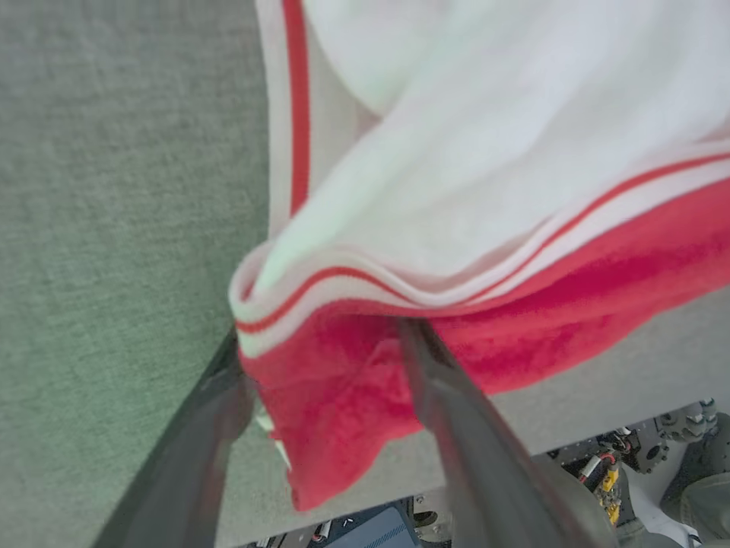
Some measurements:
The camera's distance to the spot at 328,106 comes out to 2.8 inches.
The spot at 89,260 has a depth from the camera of 2.7 inches.
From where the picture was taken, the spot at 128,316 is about 3.0 inches away.
